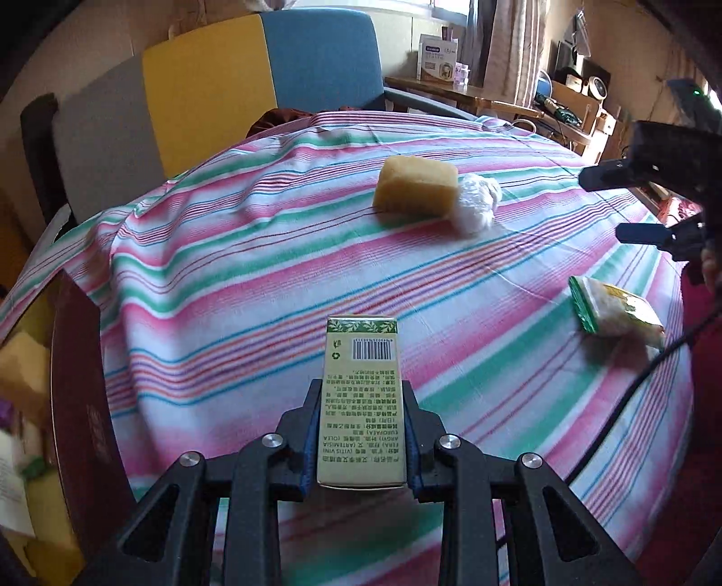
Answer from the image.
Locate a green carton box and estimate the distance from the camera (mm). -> x=361, y=396, 93 mm
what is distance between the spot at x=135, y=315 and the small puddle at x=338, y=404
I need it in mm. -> No small puddle in view, so I can't say.
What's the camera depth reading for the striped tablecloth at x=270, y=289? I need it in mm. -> Roughly 167 mm.
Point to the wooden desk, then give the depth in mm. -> x=451, y=91, 662 mm
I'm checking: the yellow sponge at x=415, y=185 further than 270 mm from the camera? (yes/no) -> No
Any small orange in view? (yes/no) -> No
